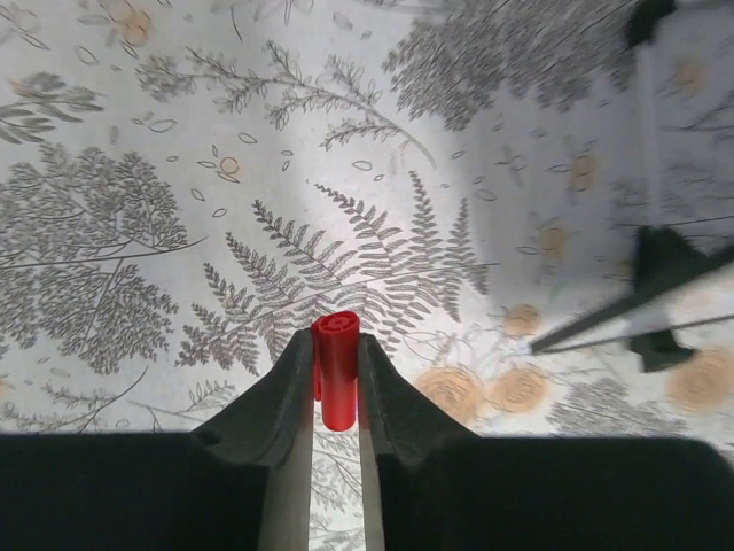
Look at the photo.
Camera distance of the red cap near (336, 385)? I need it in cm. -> 14.5
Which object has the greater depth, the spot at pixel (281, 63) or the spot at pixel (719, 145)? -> spot at pixel (719, 145)
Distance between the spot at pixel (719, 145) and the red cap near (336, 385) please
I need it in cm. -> 22.2
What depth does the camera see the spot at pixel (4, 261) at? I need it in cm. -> 21.2
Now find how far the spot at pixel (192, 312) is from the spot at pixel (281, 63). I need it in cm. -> 11.9
